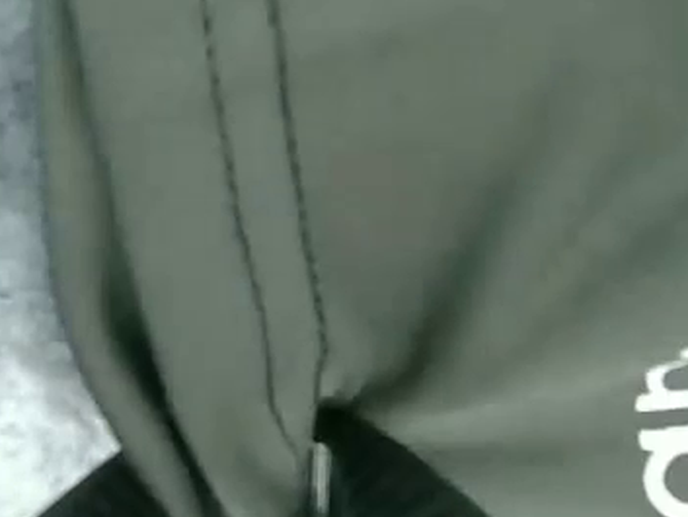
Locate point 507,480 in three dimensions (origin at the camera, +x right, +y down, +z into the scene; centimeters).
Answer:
(2.2, 3.0, 12.1)

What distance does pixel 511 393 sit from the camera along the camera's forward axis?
0.113 meters

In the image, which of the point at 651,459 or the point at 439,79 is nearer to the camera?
the point at 439,79

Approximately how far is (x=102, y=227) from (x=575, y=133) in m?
0.052

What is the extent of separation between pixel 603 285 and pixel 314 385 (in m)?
0.037

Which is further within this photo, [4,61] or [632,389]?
[632,389]

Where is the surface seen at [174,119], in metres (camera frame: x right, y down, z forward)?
(-0.017, -0.014, 0.089)

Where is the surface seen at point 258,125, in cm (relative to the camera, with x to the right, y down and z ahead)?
(-0.9, -1.4, 9.1)

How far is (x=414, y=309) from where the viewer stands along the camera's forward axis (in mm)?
107

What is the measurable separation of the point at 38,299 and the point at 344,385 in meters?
0.039

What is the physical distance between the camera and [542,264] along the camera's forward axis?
106 millimetres

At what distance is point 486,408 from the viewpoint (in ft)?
0.373

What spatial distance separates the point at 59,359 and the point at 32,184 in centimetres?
2.2

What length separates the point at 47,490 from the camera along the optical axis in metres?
0.112

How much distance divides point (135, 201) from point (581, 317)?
55 mm

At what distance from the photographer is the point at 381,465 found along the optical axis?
0.108 meters

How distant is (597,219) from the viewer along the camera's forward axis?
0.104m

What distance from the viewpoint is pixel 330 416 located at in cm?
11.4

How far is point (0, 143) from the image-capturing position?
0.292 ft
